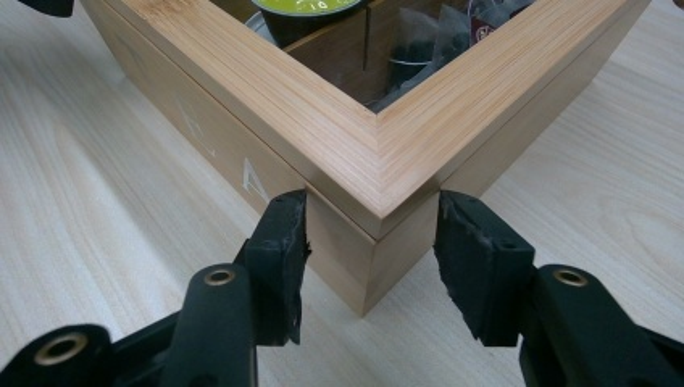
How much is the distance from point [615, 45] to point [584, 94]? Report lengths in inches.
1.4 inches

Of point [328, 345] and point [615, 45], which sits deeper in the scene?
Point [615, 45]

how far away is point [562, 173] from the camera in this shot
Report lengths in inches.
7.7 inches

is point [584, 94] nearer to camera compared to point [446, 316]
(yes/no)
No

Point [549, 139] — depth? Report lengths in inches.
8.3 inches

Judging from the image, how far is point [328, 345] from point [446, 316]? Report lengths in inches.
2.1 inches

